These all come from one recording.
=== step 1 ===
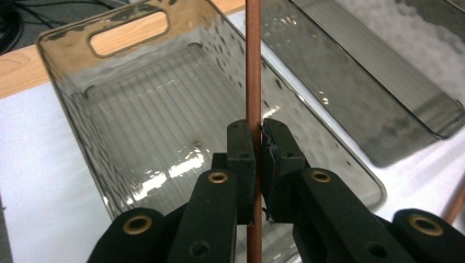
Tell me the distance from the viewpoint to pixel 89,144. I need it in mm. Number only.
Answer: 176
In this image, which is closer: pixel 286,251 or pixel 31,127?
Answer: pixel 286,251
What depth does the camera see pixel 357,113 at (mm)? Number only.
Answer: 231
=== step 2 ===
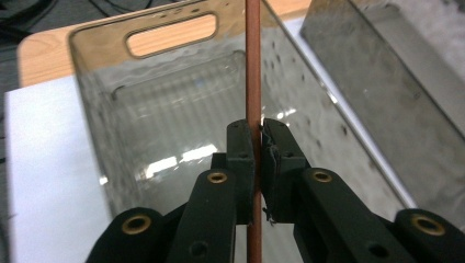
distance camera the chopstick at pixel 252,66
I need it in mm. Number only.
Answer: 98
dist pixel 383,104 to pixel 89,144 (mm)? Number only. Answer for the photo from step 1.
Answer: 237
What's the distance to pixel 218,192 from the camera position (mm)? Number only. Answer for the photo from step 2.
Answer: 64
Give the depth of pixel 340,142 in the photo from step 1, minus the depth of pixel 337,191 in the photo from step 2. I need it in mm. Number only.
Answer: 107
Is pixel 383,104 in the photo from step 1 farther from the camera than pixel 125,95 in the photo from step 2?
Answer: no
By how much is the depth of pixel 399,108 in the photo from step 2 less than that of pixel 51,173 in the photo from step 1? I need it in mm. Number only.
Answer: 33
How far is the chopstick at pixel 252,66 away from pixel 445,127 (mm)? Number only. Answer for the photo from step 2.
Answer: 156
